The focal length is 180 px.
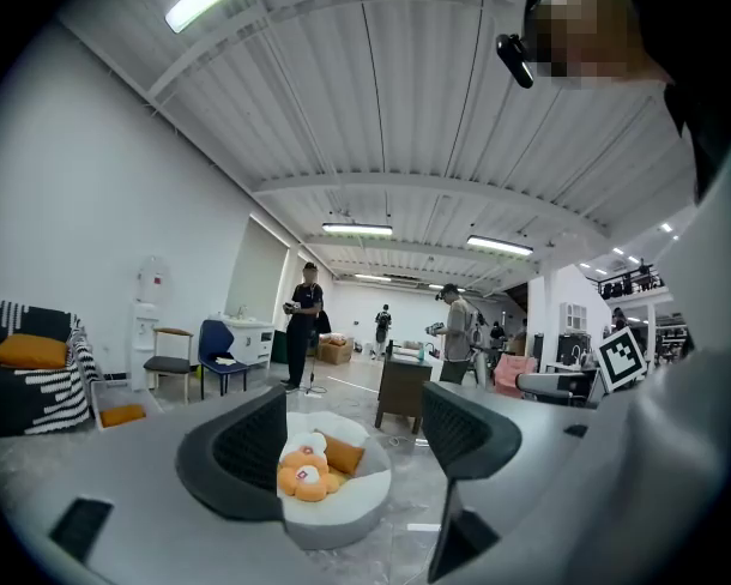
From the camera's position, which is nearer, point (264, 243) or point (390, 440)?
point (390, 440)

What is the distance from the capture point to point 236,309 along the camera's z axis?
2.501 metres

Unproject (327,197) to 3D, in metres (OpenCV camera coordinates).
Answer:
(-0.561, -1.452, 2.538)

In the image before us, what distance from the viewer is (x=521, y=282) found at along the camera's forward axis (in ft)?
12.197

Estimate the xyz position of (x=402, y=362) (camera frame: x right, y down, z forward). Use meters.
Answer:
(0.360, 0.683, 1.680)

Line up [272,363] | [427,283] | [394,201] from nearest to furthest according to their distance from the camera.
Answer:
[394,201] < [272,363] < [427,283]

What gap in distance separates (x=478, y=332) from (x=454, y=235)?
6.722 ft

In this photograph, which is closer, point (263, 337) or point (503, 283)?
point (263, 337)

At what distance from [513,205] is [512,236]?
123.4 cm

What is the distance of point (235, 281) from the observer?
2.426m

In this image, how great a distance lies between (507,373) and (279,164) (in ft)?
15.578

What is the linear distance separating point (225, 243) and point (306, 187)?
1.363 metres

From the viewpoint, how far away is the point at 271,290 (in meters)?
3.428

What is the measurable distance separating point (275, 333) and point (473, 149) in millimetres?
3897

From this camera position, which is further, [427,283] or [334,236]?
[427,283]

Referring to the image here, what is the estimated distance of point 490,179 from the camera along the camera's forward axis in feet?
5.523

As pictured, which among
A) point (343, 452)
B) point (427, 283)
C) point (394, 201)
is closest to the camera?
point (343, 452)

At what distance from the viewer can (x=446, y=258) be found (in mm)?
4033

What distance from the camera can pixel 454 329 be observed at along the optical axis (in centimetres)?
174.0

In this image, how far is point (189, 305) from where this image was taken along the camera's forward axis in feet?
5.314

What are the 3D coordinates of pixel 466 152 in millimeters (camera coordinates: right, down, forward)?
(1036, -1418, 1454)

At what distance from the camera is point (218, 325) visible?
1577 mm

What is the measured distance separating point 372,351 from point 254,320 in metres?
3.166
